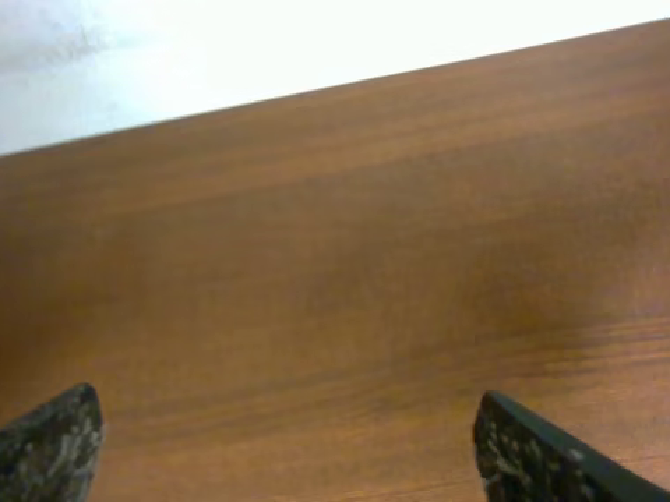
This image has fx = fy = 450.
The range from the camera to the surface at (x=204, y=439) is 38.6 centimeters.
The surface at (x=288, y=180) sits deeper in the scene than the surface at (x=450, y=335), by 10.9 centimeters.
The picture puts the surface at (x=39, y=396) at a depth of 41.4 centimeters.
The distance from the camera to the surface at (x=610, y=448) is 36.8 centimeters.
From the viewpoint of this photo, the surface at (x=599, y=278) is 44.3 centimeters away.
